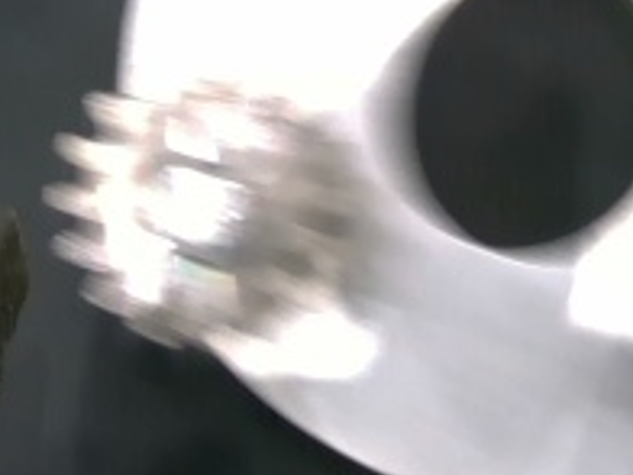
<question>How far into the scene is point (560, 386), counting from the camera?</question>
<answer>176 millimetres</answer>
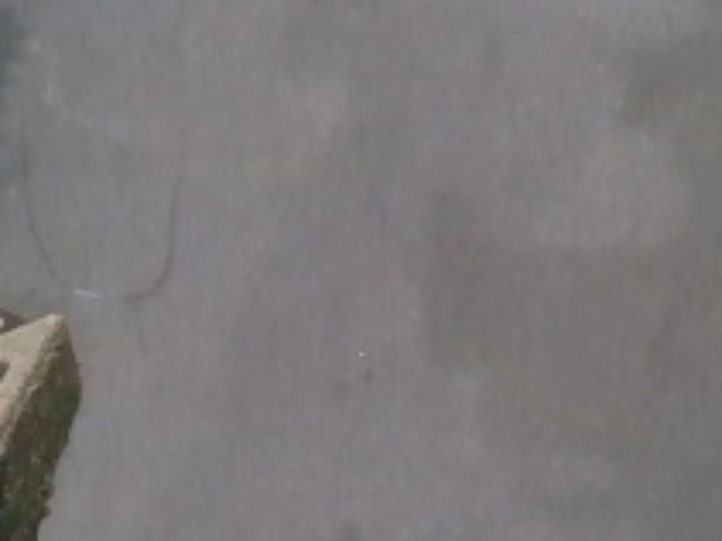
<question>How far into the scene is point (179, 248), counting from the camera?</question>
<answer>325 millimetres</answer>
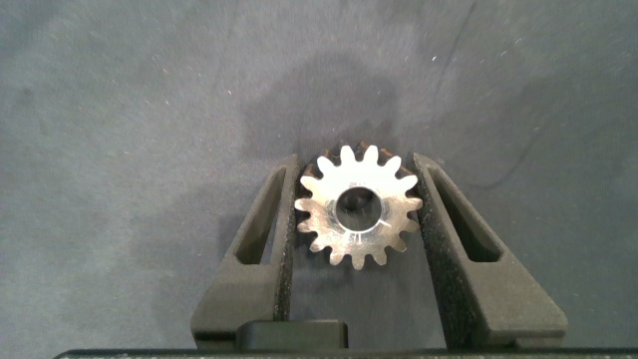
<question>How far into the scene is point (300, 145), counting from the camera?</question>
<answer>129 millimetres</answer>
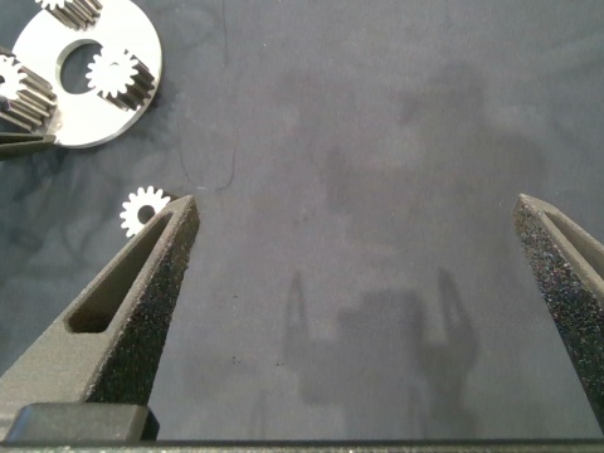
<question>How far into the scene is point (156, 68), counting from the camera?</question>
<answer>341 millimetres</answer>
